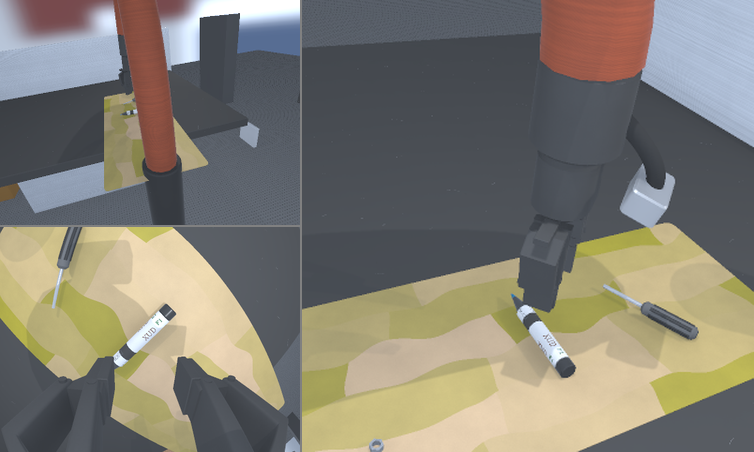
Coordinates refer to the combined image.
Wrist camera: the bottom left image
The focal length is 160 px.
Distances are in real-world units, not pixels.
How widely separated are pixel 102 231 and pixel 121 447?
34.1cm

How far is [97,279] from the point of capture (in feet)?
0.501

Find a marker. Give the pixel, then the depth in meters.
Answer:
(143, 335), 0.160 meters

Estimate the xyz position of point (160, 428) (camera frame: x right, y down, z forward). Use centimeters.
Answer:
(2.0, 14.4, 23.1)

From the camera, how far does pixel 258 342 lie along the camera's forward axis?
18.8 cm

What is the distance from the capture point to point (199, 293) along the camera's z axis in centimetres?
16.3

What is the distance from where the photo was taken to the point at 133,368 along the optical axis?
7.48 inches

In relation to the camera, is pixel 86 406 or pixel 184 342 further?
pixel 184 342

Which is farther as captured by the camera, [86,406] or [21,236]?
[21,236]

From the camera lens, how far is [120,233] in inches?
5.42

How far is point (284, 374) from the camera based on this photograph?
137.6cm

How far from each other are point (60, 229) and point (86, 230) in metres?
0.034

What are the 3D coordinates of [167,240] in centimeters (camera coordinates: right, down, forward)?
(2.1, -10.3, 14.3)

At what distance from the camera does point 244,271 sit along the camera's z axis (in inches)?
6.18

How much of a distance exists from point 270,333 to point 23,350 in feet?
1.181

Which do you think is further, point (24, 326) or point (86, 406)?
point (24, 326)

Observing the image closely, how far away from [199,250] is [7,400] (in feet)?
1.352

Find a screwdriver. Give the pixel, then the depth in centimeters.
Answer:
(68, 250), 12.7 centimeters

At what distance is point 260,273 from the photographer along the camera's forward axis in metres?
0.158
